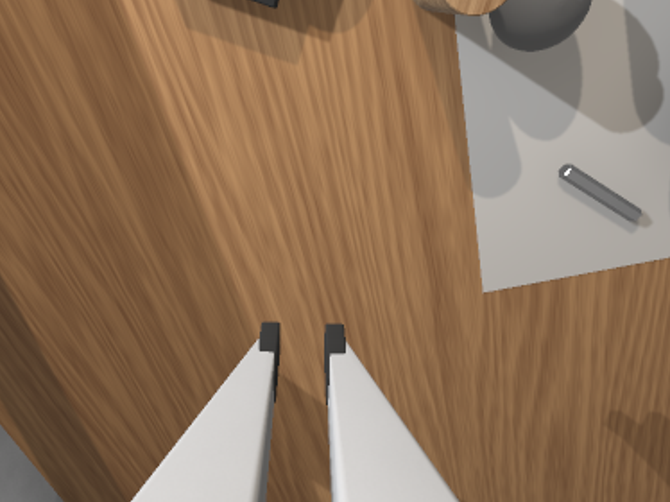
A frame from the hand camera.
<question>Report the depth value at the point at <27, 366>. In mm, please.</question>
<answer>Approximately 347 mm.</answer>
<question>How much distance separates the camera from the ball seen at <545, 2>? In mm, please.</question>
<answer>The camera is 195 mm from the ball seen at <545, 2>.</answer>
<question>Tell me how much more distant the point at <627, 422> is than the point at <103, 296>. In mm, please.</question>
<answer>The gap is 84 mm.</answer>
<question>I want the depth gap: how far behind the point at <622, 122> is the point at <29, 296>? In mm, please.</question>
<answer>It's 45 mm farther away.</answer>
